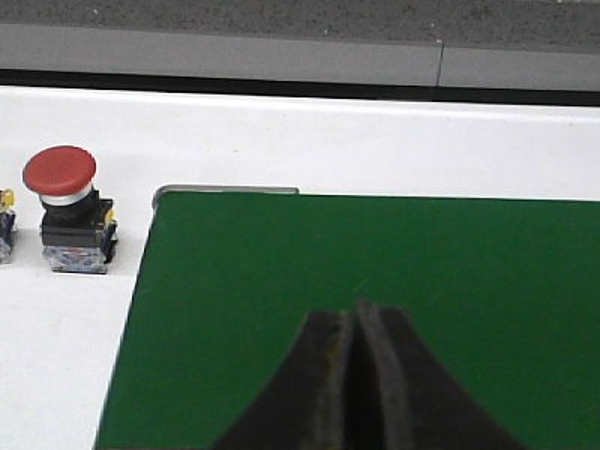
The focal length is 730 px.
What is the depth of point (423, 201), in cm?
40.7
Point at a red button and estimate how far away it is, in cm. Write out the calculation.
Position in the image: (59, 170)
Opposite edges: (24, 171), (95, 171)
Size in the image = 95 - 24 = 71 px
Physical size ~ 3.7 cm
Distance from the camera = focal length * physical size / size in the image = 730 * 3.7 / 71 = 38.0 cm
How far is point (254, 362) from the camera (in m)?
0.330
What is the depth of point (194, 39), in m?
0.556
